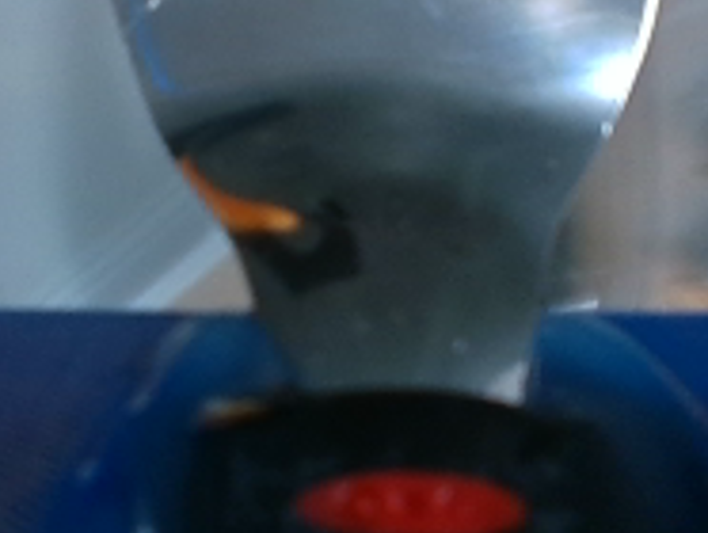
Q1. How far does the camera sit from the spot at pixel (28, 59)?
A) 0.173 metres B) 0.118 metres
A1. A)

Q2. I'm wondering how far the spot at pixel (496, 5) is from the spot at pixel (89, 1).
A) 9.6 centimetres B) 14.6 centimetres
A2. A)

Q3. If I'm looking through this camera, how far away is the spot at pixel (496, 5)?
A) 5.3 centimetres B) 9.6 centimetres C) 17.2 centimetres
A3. B)

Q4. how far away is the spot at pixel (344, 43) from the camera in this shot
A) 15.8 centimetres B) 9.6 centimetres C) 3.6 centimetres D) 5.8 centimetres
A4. B)

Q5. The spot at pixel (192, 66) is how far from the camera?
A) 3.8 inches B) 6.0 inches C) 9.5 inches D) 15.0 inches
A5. A)

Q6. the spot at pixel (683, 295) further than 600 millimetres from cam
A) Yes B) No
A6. B)

